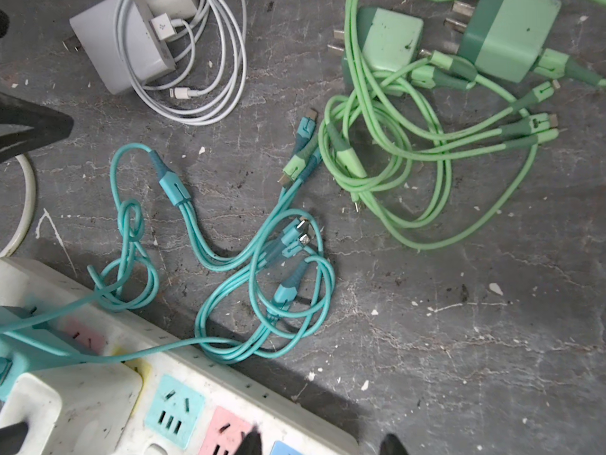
For the longest reach from an image edge to the white adapter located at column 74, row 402, should the arm enter from the right or left edge? right
In the horizontal range covered by the white adapter and the white power strip, is the white power strip at the right or left end? right
